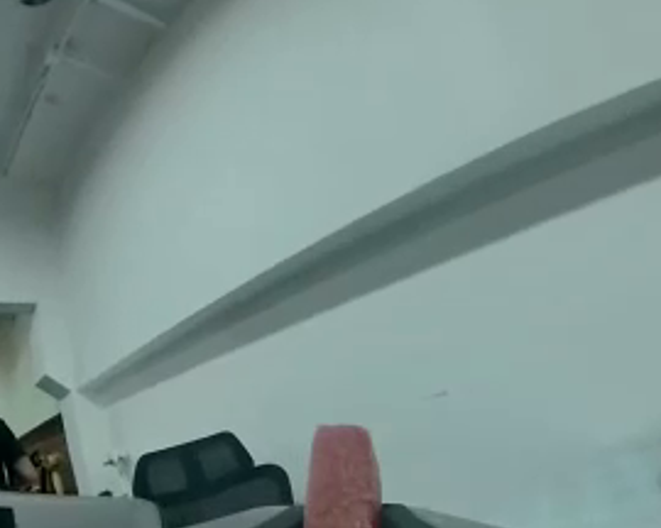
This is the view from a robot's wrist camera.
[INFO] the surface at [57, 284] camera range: 2599 mm
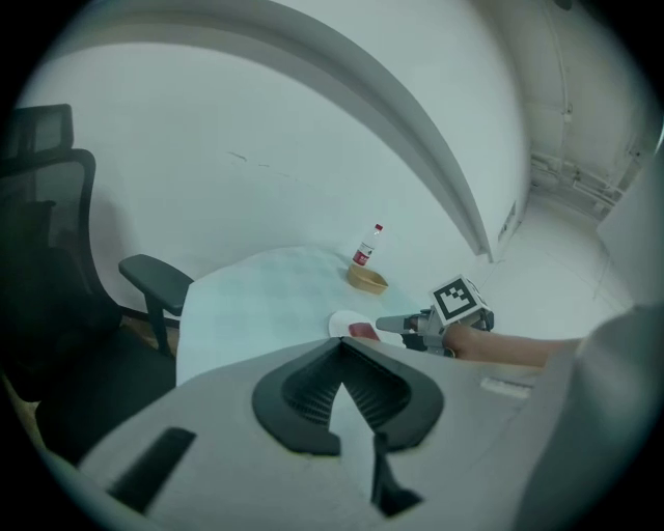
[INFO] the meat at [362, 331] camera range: 357 mm
